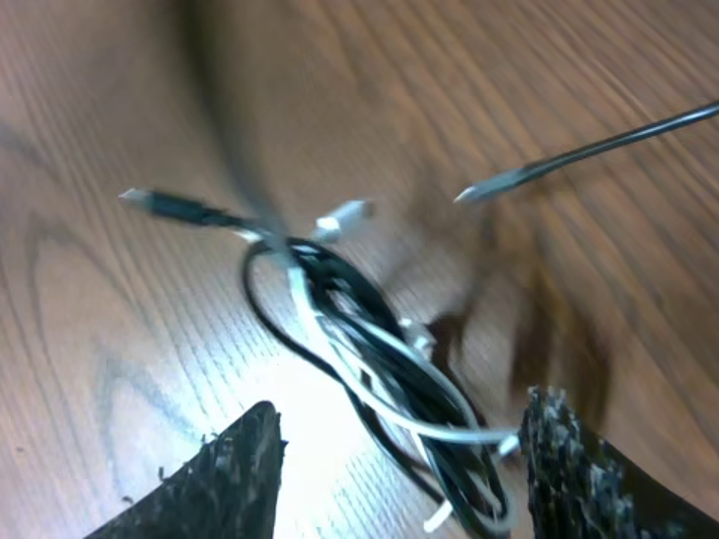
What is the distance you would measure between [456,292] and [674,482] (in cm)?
12.1

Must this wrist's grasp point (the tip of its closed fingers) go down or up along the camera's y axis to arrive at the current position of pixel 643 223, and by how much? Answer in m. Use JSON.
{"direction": "up", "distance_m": 0.054}

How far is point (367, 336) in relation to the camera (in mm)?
174

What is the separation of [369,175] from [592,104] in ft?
0.367

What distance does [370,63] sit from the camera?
0.847 feet

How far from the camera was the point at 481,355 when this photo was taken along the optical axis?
22.4 cm

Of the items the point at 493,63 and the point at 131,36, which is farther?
the point at 131,36

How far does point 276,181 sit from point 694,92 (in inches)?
8.14

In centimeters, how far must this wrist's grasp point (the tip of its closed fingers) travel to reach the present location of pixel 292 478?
17.7

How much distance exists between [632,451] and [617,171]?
12.2 centimetres

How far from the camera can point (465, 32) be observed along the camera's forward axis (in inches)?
9.52

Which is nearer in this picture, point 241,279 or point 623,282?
point 623,282

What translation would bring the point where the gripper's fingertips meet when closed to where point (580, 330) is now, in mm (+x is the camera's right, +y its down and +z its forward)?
(93, -7, 115)

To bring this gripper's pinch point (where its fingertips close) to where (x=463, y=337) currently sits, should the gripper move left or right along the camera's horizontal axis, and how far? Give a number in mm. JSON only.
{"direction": "right", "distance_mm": 44}

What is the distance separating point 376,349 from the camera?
17.2cm

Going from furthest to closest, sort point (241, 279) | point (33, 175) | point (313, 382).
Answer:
1. point (33, 175)
2. point (241, 279)
3. point (313, 382)

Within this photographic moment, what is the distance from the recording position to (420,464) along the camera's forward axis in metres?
0.230

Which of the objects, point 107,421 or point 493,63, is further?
point 107,421

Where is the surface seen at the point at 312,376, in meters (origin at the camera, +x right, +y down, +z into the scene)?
(-0.024, 0.055, 0.253)

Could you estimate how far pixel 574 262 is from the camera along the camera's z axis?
214 mm

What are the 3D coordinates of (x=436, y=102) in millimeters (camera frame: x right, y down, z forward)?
(39, -85, 243)

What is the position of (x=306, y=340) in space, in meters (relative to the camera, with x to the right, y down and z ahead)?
(-0.027, 0.037, 0.256)

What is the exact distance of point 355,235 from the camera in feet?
0.827

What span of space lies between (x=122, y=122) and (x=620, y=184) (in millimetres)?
292

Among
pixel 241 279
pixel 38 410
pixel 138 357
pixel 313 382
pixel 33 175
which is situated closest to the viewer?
pixel 313 382

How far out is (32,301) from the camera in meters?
0.327

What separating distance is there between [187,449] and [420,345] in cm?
14.5
